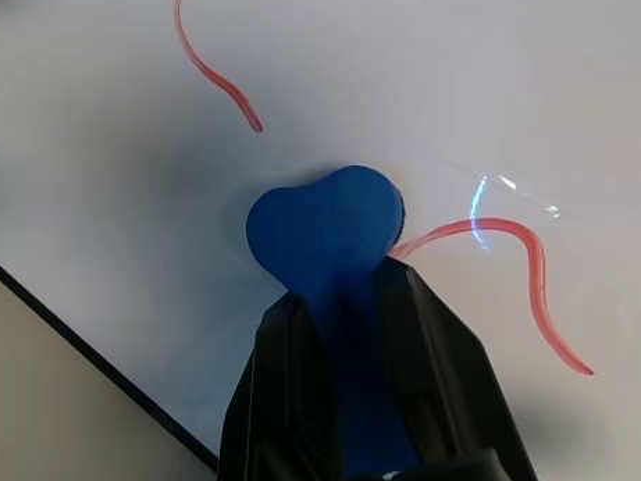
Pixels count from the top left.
How much greater is the camera distance to the spot at (538, 49) than to the small blue oblong eraser at (334, 280) (mm)? 21 mm
Estimate the distance from the camera to the spot at (490, 399). In mm, please. 86 mm
Report the depth value at the spot at (452, 430). In mm, please. 80 mm
How far does the spot at (302, 328) lie from the point of view of this shot (mm)? 113 mm
the depth at the spot at (472, 394) (mm)? 88 mm
Is the spot at (259, 399) in excess of 71 mm from the lens? (Y/N) Y
